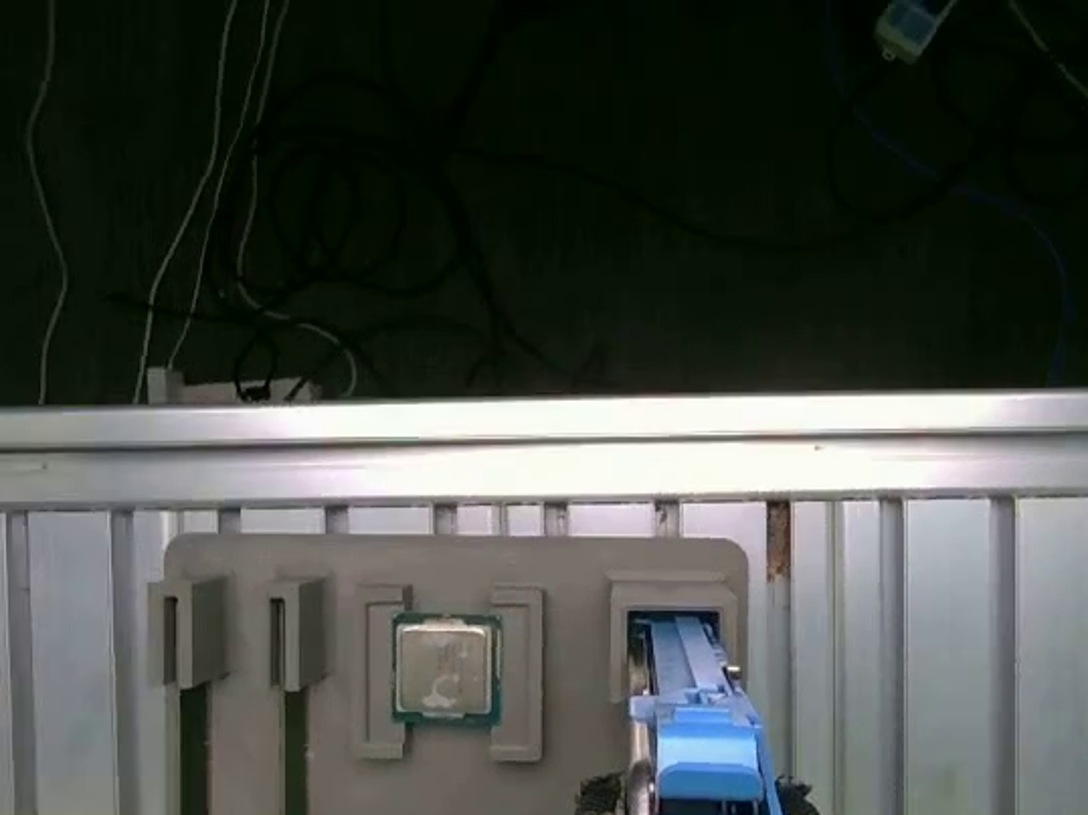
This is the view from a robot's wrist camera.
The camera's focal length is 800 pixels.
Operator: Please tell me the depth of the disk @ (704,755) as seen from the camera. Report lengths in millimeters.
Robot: 136 mm
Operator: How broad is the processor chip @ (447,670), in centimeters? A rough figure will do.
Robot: 4 cm
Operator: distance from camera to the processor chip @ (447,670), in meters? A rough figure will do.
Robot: 0.27 m
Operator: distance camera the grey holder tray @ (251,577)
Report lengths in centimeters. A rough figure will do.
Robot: 28 cm
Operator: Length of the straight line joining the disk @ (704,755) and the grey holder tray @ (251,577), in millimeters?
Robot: 201 mm
